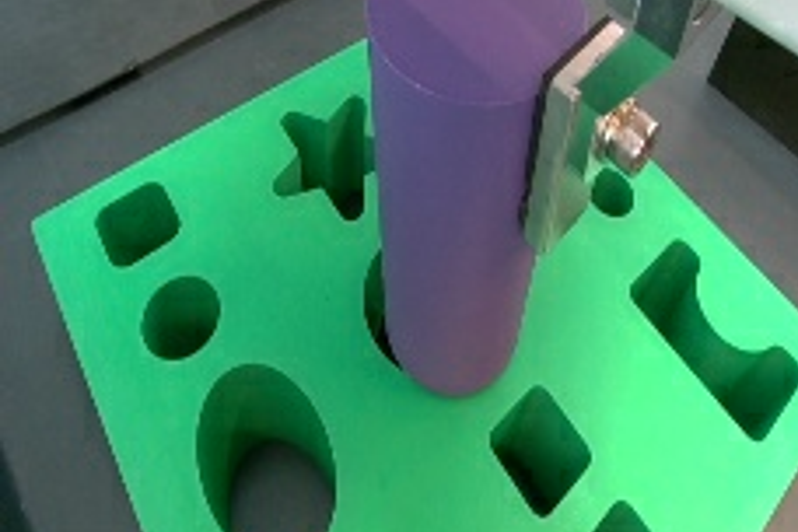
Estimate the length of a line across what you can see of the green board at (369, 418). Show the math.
Real span ≈ 24.1 cm
Opposite edges: (133, 505), (757, 277)
Apparent span = √((757 - 133)² + (505 - 277)²) = 664 px
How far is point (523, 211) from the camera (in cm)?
13.3
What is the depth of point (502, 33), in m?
0.12
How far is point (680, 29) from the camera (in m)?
0.09
